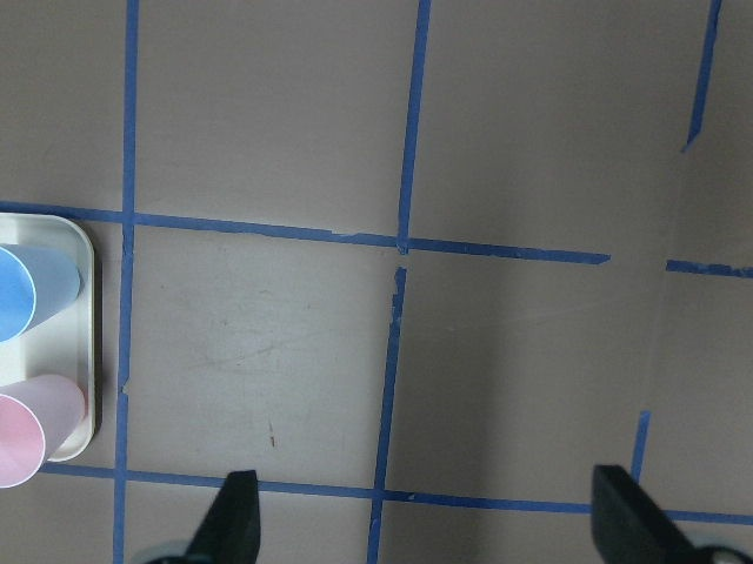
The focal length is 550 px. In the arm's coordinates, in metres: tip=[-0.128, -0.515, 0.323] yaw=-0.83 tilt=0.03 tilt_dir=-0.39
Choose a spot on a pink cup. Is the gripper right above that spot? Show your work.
Pink cup: at (42, 408)
Where the gripper would land: (387, 310)
Offset right in the picture ≈ -0.275 m
Offset up in the picture ≈ -0.063 m
Picture right, in the arm's axes = (cos(yaw), sin(yaw)) = (cos(-0.83), sin(-0.83)) = (0.675, -0.738)
Picture up, in the arm's axes = (-sin(yaw), cos(yaw)) = (0.738, 0.675)
Move = offset right × picture right + offset up × picture up = -0.275 × (0.675, -0.738) + (-0.063) × (0.738, 0.675) = (-0.232, 0.160) m
Goal = tip + move = (-0.128, -0.515) + (-0.232, 0.160) = (-0.360, -0.355) m
Distance to move = √((-0.232)² + 0.160²) = 0.282 m
Lined up (within 0.02 m)? 0.282 ≥ 0.02, so no
